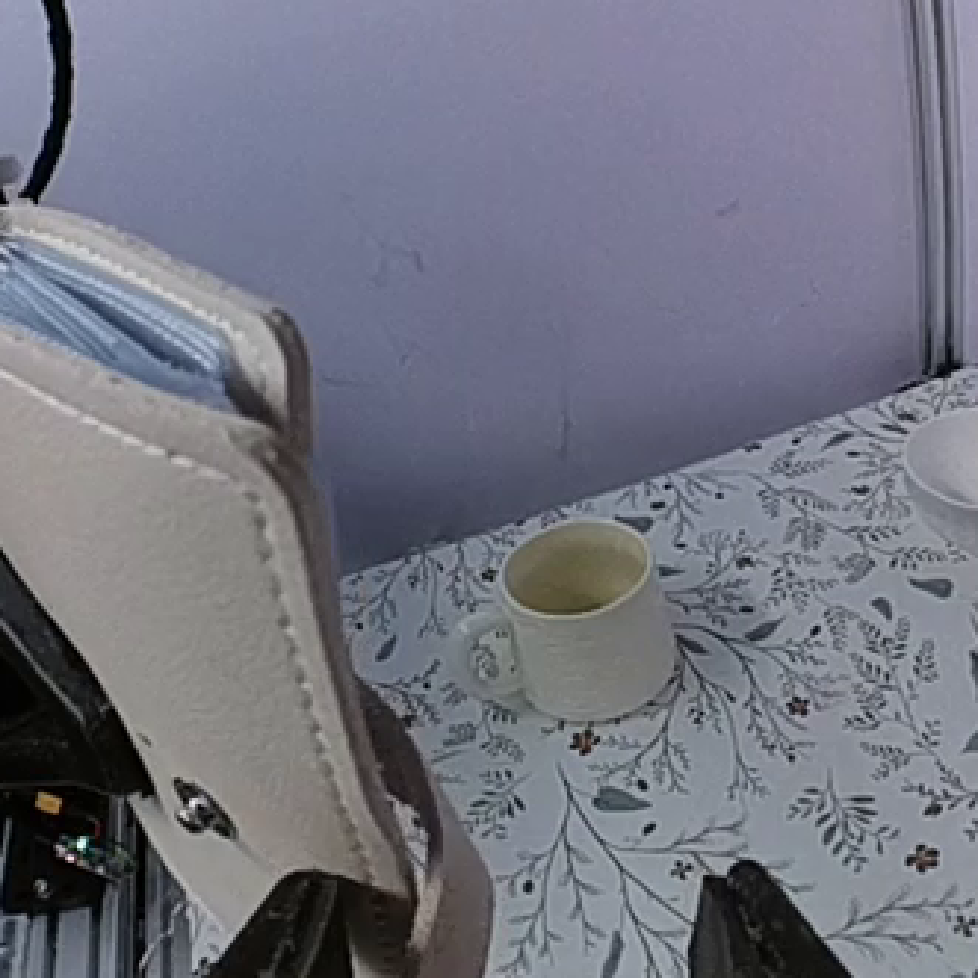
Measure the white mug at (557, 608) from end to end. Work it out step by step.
Actual size ≈ 11.7 cm
Edge pixels: (533, 535), (594, 720)
Size in the image = √((594 − 533)² + (720 − 535)²) = 195 px
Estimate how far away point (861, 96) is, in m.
0.757
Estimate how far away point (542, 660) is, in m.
0.560
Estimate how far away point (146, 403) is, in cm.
7.2
